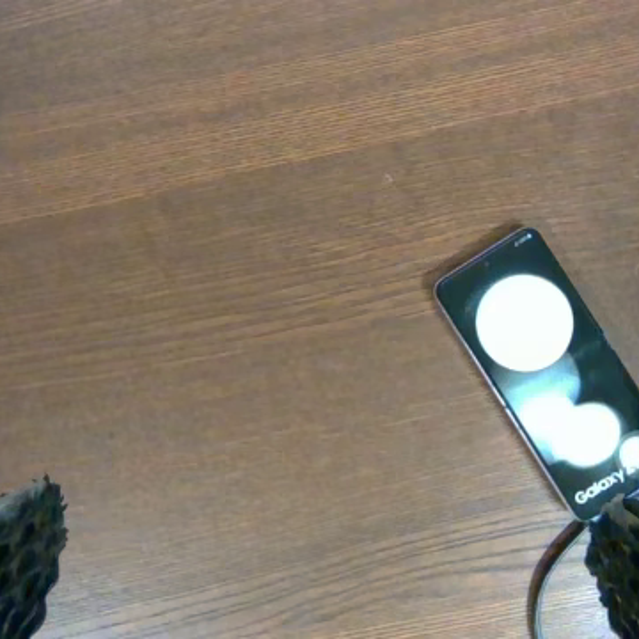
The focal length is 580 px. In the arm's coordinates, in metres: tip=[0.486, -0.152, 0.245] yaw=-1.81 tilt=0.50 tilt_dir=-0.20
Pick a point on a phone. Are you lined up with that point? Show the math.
Phone: pixel (526, 327)
Where the gripper would land: (345, 394)
Offset right in the picture ≈ 0.105 m
Offset up in the picture ≈ 0.041 m
Picture right, in the arm's axes = (cos(yaw), sin(yaw)) = (cos(-1.81), sin(-1.81)) = (-0.237, -0.972)
Picture up, in the arm's axes = (-sin(yaw), cos(yaw)) = (0.972, -0.237)
Move = offset right × picture right + offset up × picture up = 0.105 × (-0.237, -0.972) + 0.041 × (0.972, -0.237) = (0.015, -0.112) m
Goal = tip + move = (0.486, -0.152) + (0.015, -0.112) = (0.501, -0.264) m
Length of the move = √(0.015² + (-0.112)²) = 0.113 m
Lined up (within 0.02 m)? 0.113 ≥ 0.02, so no
